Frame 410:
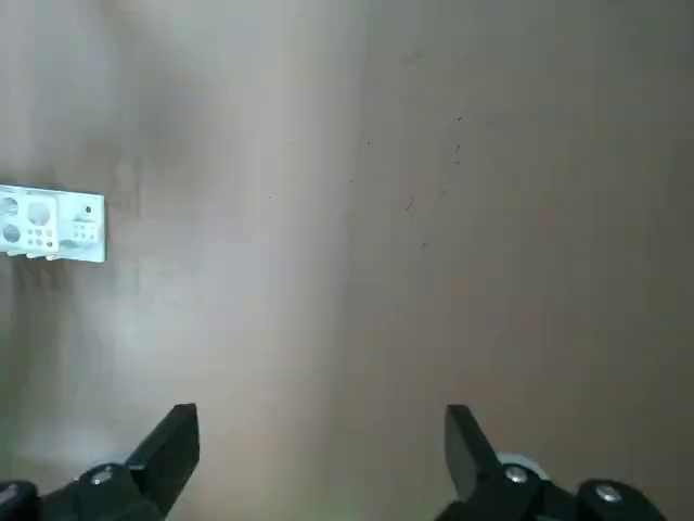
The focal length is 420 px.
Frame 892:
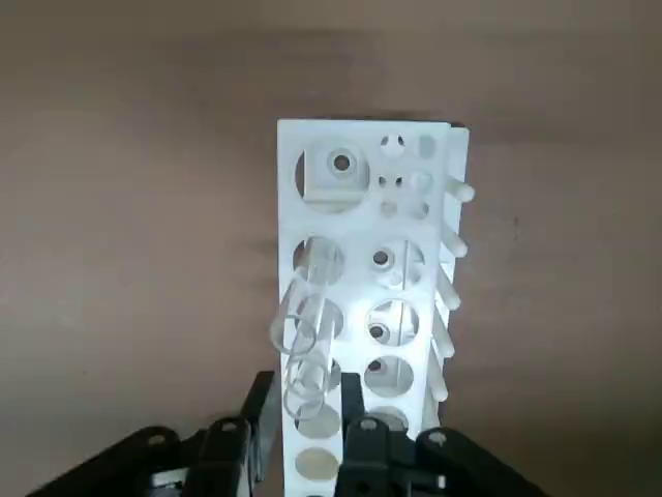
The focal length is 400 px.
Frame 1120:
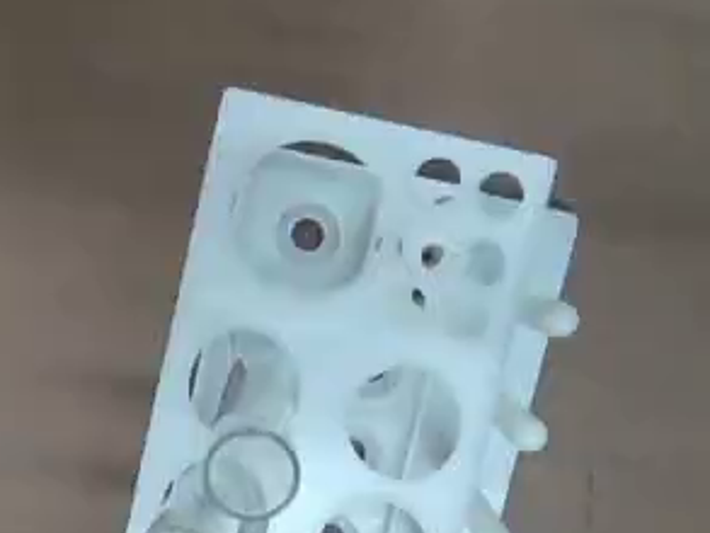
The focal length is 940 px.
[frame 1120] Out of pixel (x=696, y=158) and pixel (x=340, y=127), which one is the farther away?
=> Pixel (x=696, y=158)
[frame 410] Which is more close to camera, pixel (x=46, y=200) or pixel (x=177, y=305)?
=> Pixel (x=46, y=200)
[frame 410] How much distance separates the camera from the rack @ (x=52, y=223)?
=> 20.5 in
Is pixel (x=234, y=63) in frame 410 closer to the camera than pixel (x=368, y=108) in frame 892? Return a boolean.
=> False
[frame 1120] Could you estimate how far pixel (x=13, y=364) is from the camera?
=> 11.1 in
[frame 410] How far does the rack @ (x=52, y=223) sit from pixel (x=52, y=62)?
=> 9.4 in
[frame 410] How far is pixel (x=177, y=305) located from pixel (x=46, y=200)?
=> 8.5 in
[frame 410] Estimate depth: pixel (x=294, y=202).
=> 23.0 in
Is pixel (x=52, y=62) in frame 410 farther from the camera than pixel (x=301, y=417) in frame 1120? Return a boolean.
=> True
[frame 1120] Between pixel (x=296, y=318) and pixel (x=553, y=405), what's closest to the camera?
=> Pixel (x=296, y=318)
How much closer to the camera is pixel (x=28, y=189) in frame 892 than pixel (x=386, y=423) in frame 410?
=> 14.3 in
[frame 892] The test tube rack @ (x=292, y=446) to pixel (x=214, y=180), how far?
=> 6.5 in
